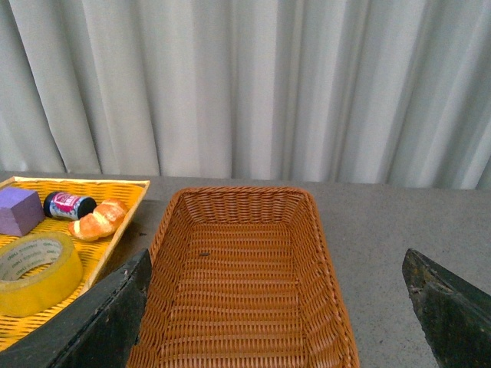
- A crop window starts centred on the image; to bring it closer to the tape, should it slide left or right?
- Left.
- A vertical line starts at the photo's centre and slides sideways. To cross the tape before reaching a side edge, which way should it slide, right or left?
- Left.
